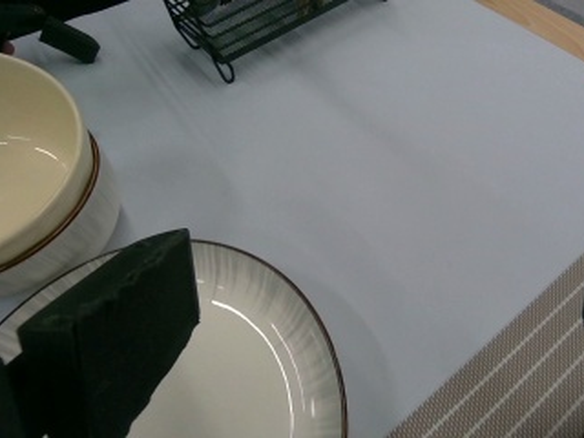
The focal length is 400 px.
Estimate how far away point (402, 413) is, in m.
0.20
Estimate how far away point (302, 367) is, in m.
0.20
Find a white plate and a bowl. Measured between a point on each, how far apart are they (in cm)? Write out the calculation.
White plate: at (252, 382), depth ≈ 20.1 cm
Bowl: at (41, 179), depth ≈ 23.2 cm
Difference across the image ≈ 17.1 cm
Depth difference = 23.2 - 20.1 = 3.1 cm
Straight-line distance = sqrt(difference across the image^2 + depth difference^2) = sqrt(17.1^2 + 3.1^2) = 17.4 cm
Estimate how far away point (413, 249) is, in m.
0.26
